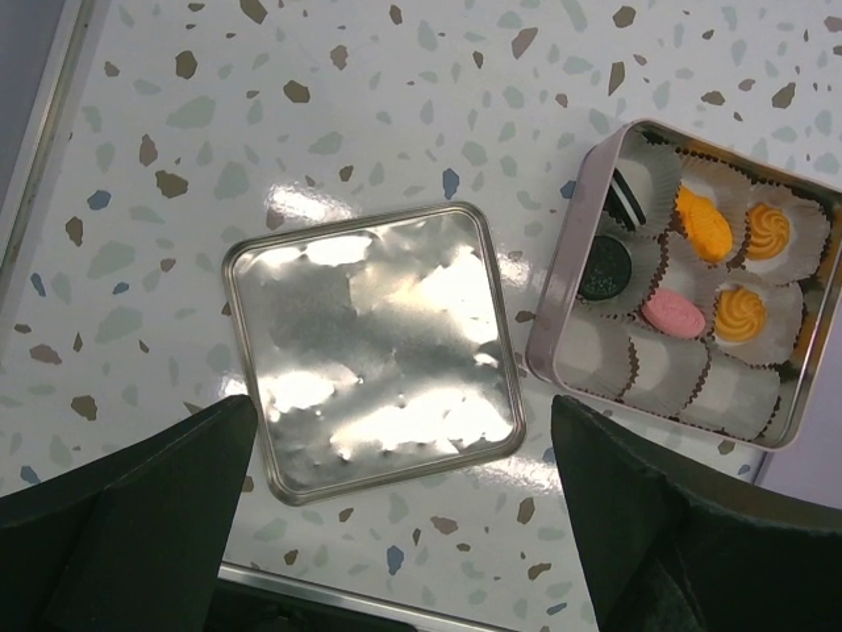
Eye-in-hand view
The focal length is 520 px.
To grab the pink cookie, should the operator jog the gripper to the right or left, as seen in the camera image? right
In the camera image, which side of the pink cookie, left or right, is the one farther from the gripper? right
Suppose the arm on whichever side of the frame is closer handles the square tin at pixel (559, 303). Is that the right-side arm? yes
